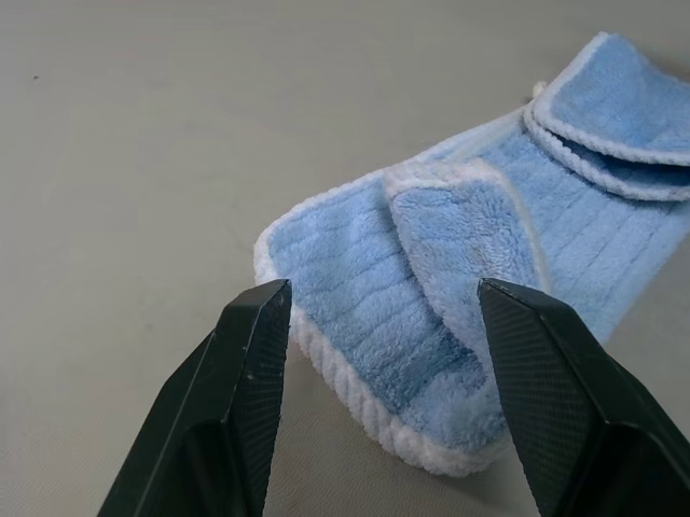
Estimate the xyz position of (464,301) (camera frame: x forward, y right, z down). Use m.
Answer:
(0.128, 0.036, 0.012)

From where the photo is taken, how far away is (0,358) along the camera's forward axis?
13.4 cm

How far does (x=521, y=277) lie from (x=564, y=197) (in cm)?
9.2

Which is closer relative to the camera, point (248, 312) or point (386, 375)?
point (248, 312)

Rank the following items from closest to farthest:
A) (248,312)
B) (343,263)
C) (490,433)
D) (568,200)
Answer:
(248,312) → (490,433) → (343,263) → (568,200)

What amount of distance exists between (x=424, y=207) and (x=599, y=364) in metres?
0.075

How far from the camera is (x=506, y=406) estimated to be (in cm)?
8.9

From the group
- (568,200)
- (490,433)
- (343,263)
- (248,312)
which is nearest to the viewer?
(248,312)

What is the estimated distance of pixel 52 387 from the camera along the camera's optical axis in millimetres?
129

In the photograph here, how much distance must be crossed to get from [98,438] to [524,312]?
120 millimetres

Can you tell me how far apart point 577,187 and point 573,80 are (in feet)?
0.264

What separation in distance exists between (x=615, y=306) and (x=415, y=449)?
10.0 cm

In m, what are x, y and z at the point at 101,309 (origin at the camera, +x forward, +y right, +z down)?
(0.148, -0.085, 0.017)

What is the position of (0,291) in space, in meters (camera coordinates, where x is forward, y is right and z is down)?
(0.149, -0.122, 0.011)

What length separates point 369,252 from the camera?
0.500ft

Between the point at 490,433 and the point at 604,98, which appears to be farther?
the point at 604,98

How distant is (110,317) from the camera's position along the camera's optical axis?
0.478 feet

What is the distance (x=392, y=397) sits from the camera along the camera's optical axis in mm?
124

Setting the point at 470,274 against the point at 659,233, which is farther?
the point at 659,233

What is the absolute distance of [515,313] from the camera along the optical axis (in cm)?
8.3

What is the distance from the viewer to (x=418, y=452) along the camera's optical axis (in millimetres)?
117

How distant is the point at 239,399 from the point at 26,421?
100mm

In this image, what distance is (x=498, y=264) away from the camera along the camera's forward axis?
0.417 feet
